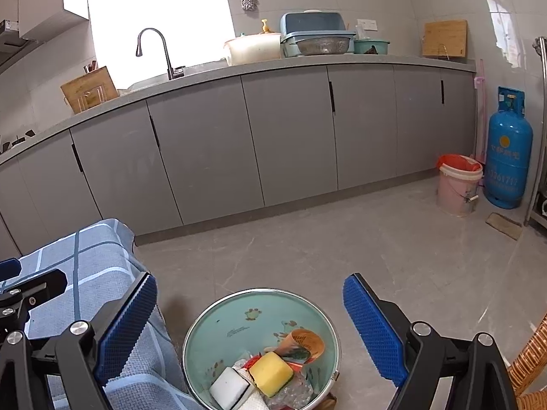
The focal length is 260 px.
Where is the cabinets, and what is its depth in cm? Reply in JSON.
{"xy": [248, 141], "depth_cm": 114.4}
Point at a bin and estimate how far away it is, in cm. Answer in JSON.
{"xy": [205, 325], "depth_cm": 37.1}
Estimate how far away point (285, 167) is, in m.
1.22
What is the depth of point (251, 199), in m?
1.28
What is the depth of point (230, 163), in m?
1.18
